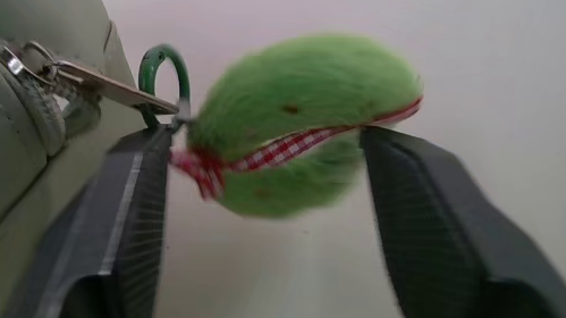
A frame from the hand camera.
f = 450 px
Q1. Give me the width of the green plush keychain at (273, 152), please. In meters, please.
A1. Probably around 0.051m.

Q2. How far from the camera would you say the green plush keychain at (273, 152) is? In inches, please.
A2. Somewhere near 4.1in.

